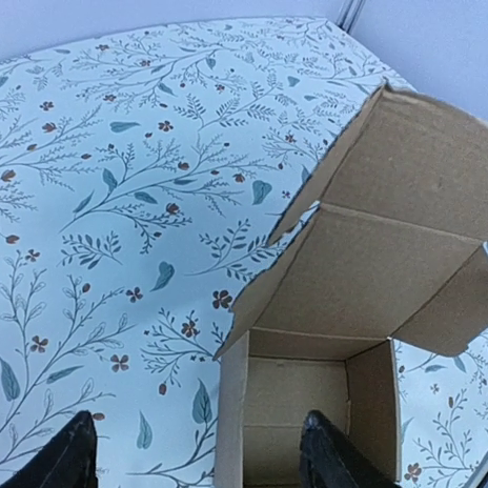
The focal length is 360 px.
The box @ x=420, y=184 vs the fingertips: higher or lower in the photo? higher
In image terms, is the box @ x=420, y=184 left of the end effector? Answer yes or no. no
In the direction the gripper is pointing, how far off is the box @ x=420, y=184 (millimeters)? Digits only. 55
